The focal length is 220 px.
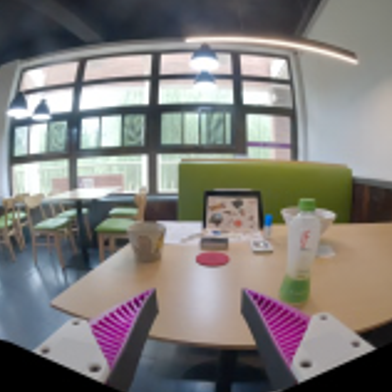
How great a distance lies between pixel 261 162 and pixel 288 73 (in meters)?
2.658

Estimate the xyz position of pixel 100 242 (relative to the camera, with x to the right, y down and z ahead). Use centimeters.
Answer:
(-92.0, 42.9, 191.2)

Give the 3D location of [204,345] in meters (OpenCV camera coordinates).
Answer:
(0.011, 0.210, 0.252)

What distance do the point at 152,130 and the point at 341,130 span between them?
2605 millimetres

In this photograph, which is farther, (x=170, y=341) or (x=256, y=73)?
(x=256, y=73)

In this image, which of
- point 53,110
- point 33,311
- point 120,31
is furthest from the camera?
point 53,110

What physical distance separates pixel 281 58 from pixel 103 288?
403.2 centimetres

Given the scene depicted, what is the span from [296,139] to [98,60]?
3.596 metres

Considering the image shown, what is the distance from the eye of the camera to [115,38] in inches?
103.36

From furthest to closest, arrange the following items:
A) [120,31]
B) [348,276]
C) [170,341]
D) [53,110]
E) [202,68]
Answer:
[53,110]
[120,31]
[202,68]
[348,276]
[170,341]

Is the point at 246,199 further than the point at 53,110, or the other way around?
the point at 53,110

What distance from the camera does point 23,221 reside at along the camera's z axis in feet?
7.970

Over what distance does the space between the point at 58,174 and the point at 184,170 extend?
9.051 ft

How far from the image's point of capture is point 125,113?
3121mm

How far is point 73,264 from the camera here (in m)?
2.071

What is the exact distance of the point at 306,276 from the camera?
0.327 meters

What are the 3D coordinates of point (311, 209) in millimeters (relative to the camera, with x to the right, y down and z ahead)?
(192, 21, 326)

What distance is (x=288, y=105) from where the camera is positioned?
312.6cm

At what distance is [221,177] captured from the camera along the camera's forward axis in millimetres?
1456

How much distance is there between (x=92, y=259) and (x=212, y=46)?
139.32 inches

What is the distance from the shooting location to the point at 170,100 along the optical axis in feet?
10.379

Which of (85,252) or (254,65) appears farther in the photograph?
(254,65)

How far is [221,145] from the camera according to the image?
3291 mm
